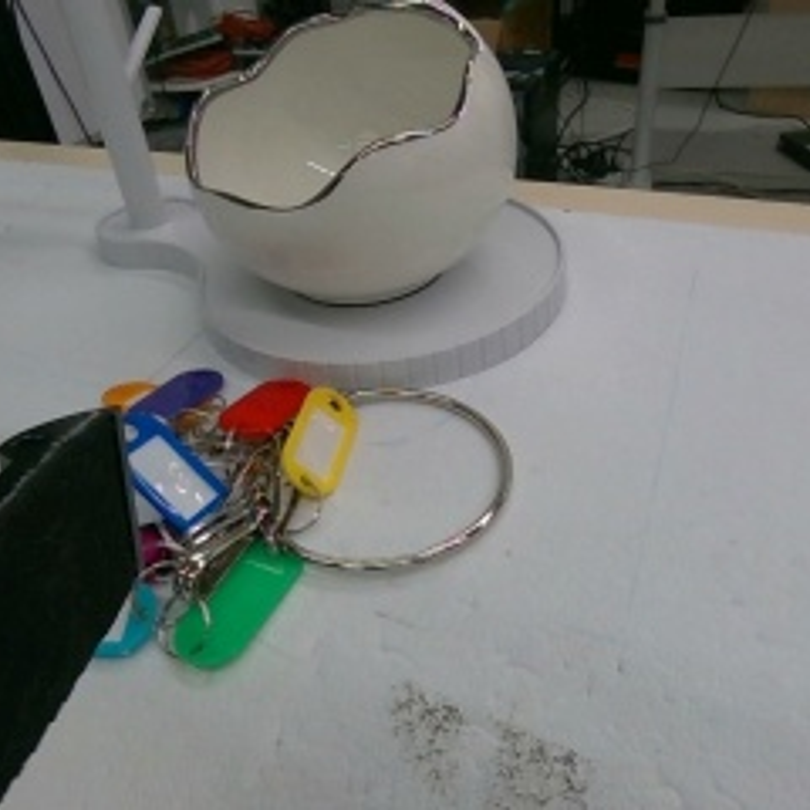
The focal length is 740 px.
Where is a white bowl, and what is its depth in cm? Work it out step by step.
Pixel: (329, 214)
Edges: (232, 252), (491, 57)
Size in the image = sqrt((491 - 232)**2 + (252 - 57)**2) = 324 px
Real size ~ 12.0 cm
Depth = focal length * real size / size in the image = 740 * 12.0 / 324 = 27.4 cm
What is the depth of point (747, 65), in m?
1.637
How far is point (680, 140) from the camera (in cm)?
217.1
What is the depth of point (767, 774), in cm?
16.4
